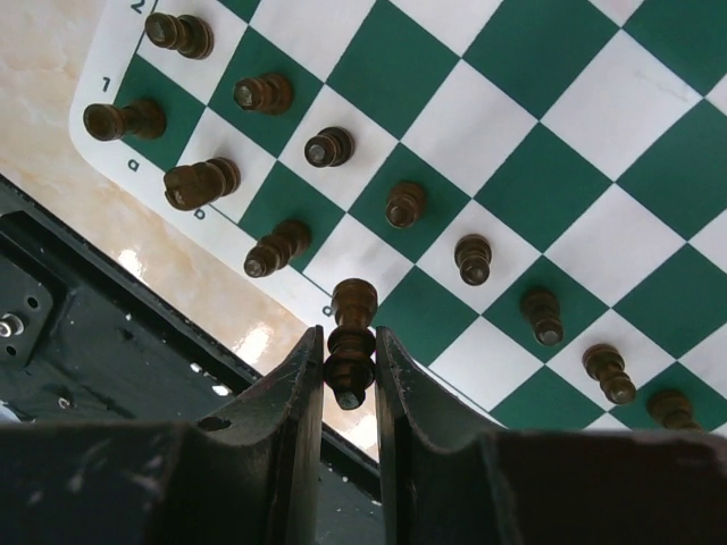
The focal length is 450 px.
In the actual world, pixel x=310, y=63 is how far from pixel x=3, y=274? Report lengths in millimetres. ~199 millimetres
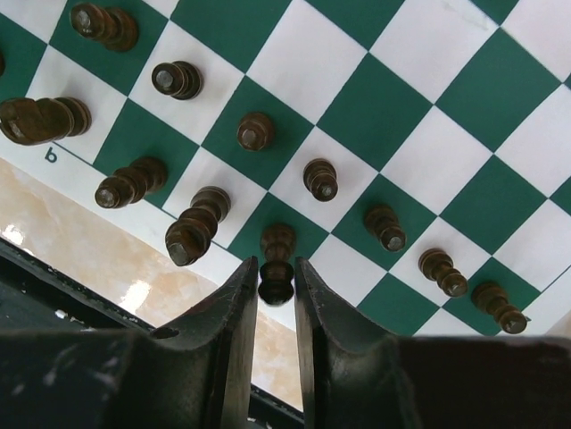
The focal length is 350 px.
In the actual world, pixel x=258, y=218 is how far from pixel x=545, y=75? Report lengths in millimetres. ~140 millimetres
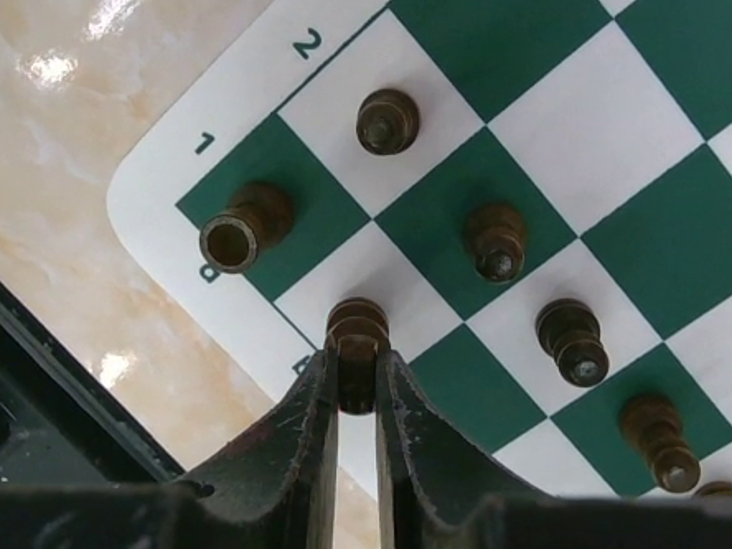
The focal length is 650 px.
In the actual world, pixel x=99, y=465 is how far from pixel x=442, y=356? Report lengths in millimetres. ~116 millimetres
